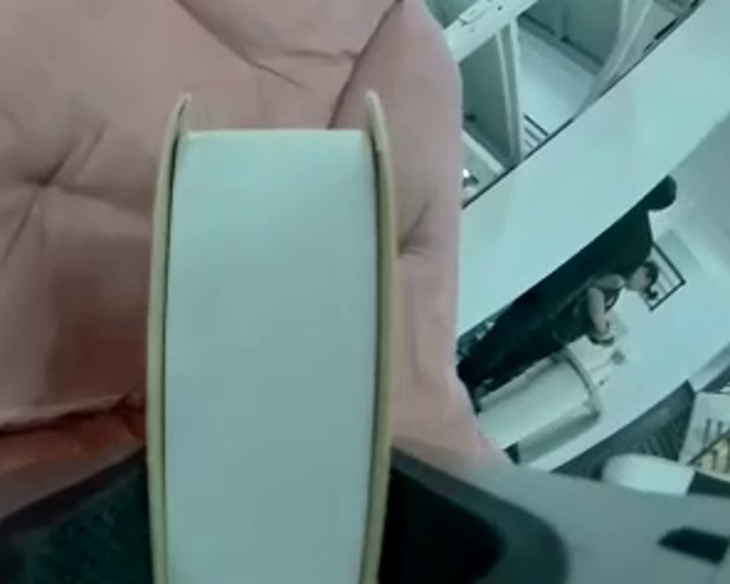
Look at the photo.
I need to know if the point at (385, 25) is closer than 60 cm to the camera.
Yes.

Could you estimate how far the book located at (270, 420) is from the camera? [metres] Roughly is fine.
0.07

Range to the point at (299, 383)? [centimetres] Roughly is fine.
7

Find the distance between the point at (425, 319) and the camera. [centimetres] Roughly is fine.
37

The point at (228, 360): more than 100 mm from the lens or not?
No.

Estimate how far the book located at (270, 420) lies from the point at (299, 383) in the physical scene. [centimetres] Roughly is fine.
1

